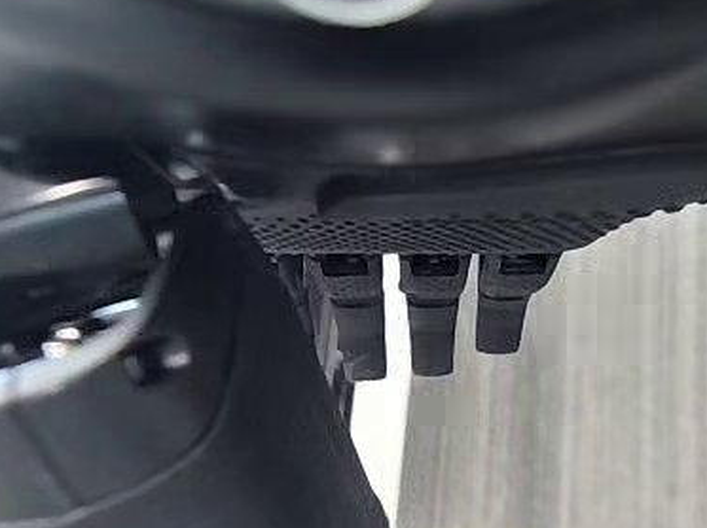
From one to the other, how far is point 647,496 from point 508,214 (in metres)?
0.622

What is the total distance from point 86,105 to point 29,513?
0.035 m

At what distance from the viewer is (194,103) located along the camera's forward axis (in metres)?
0.052

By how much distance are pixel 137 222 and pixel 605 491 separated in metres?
0.691

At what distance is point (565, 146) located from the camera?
0.195ft

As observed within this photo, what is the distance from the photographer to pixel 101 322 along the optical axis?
0.053 meters

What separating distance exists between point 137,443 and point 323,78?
0.115 feet

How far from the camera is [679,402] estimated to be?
0.561 meters

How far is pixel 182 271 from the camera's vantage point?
0.053m

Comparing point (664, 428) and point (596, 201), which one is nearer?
point (596, 201)

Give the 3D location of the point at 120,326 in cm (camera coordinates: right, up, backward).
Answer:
(-1.9, -0.5, -4.9)

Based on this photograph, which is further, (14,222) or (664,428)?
(664,428)

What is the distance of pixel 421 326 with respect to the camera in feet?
0.602

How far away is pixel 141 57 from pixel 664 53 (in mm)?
45

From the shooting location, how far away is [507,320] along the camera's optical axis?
0.181 metres

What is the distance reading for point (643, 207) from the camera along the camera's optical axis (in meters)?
0.069

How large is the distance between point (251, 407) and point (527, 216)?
0.145ft

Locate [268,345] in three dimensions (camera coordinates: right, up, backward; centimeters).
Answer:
(-0.9, -0.8, -5.9)

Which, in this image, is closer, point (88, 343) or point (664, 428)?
point (88, 343)

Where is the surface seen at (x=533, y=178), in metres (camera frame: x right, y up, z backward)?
(0.020, 0.010, -0.063)

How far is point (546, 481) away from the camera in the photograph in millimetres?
704
